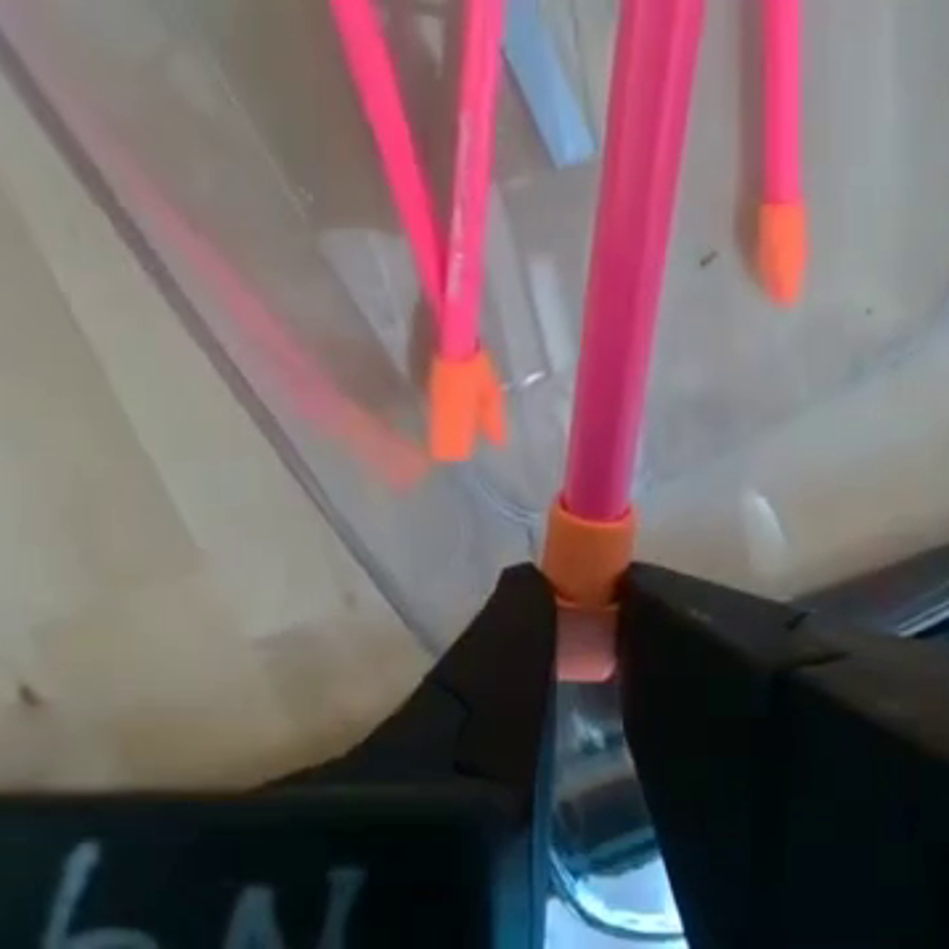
(1) Along the tool's pointing axis, how far past the tip is the pink pencil at (780, 157) (m)?
Solution: 0.107
(2) Is the gripper pointing at the pink pencil at (780, 157) tightly enough, meaning within 0.03 m? Return a boolean.
Solution: false
